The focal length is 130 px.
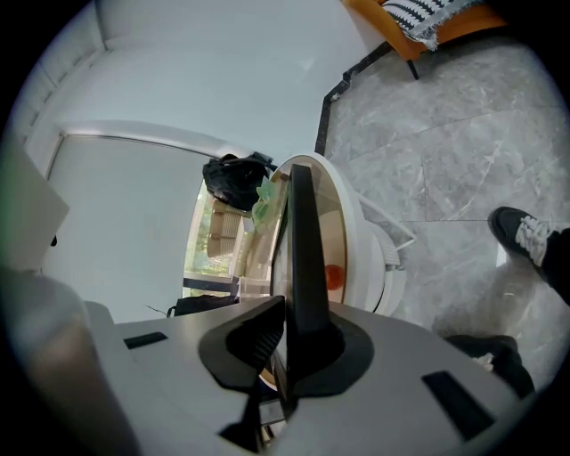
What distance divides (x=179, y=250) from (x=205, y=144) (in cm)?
71.0

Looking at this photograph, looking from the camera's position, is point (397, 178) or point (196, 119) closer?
point (397, 178)

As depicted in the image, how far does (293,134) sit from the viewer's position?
846mm

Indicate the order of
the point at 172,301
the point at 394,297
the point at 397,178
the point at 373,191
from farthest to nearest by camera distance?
the point at 172,301
the point at 373,191
the point at 397,178
the point at 394,297

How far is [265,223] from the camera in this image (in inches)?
15.98

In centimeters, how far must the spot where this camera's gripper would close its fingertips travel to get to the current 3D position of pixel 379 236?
40.4

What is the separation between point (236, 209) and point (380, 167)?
2.628 feet

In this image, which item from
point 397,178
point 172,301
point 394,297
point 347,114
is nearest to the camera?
point 394,297

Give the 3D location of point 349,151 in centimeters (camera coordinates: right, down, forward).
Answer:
(38.3, -49.5, 73.6)

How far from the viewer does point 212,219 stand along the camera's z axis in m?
0.714

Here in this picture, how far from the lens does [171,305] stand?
681mm

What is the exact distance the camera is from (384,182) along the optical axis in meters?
0.514

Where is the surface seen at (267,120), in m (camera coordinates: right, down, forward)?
(-0.142, -0.742, 0.758)

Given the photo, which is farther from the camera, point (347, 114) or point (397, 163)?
point (347, 114)

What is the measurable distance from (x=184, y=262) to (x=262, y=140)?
0.942 metres

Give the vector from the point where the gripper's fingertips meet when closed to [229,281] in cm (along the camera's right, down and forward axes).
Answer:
(-44.4, 33.9, 83.4)

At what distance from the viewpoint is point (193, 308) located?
667mm

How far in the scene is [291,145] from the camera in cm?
84.2

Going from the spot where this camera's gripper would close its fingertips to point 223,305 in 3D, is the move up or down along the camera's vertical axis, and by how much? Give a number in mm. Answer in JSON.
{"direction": "down", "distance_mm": 402}

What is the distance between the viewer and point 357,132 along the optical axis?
0.689 m

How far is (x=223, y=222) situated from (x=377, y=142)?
3.115ft

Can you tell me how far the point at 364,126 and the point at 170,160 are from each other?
4.216 ft

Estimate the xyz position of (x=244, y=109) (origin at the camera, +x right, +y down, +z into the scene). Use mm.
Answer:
(-289, -788, 684)

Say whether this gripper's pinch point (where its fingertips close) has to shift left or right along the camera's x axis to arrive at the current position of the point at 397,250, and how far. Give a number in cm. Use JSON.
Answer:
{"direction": "right", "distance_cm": 41.4}

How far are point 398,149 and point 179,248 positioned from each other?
1335 mm

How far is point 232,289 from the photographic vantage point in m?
0.921

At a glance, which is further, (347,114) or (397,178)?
(347,114)
